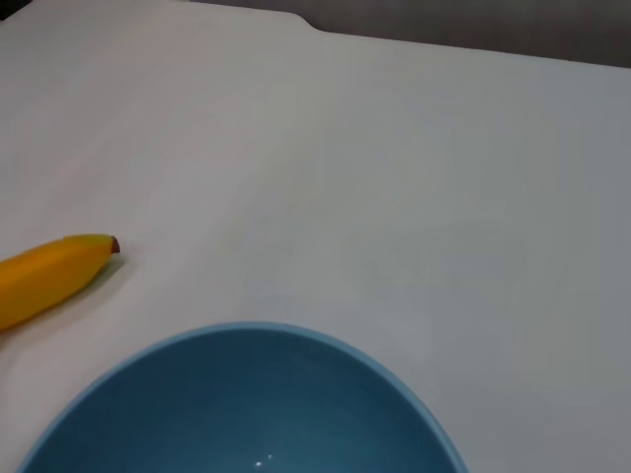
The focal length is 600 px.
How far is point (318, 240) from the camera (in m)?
0.373
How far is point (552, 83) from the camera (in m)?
0.440
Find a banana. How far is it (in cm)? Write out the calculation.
Location: (42, 276)
Edge pixels: (41, 246), (64, 299)
Span in the image = sqrt((64 - 41)^2 + (299 - 246)^2) = 58 px
Real span ≈ 3.5 cm
Depth = focal length * real span / span in the image = 600 * 3.5 / 58 = 36.2 cm
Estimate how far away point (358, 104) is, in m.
0.470
